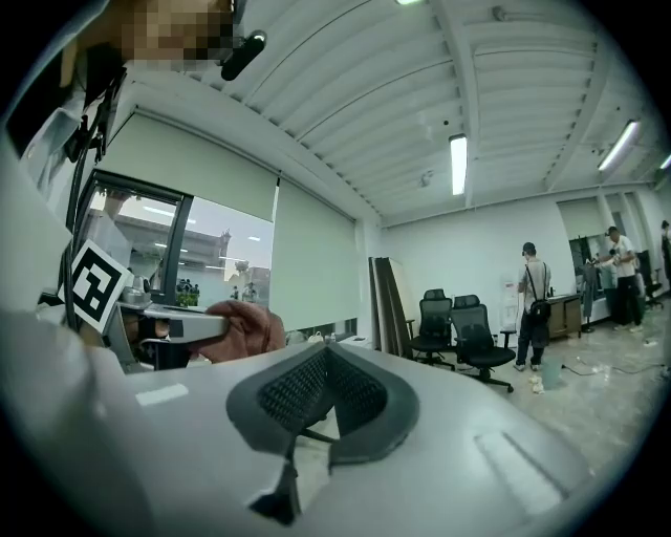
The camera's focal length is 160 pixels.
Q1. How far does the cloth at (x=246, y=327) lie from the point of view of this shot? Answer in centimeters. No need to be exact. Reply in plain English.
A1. From the viewpoint of this photo, the cloth at (x=246, y=327) is 19 centimeters away.

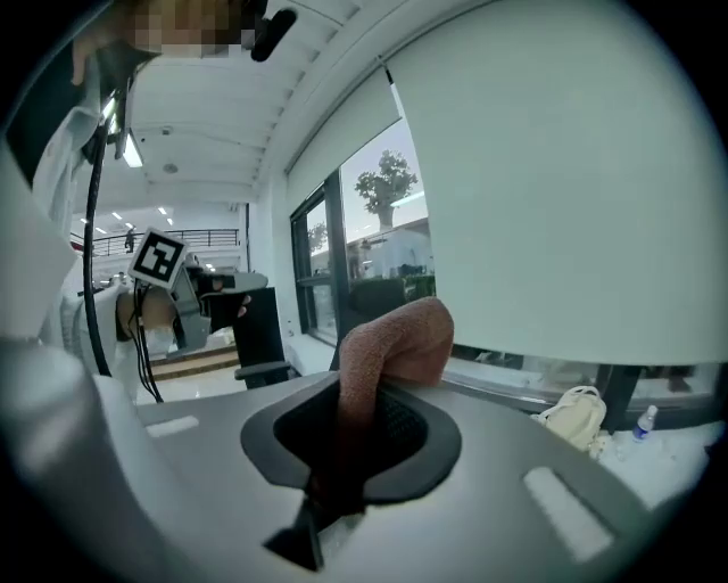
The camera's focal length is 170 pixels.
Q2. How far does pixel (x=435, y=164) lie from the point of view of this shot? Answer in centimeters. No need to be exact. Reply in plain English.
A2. From the viewpoint of this photo, pixel (x=435, y=164) is 63 centimeters away.

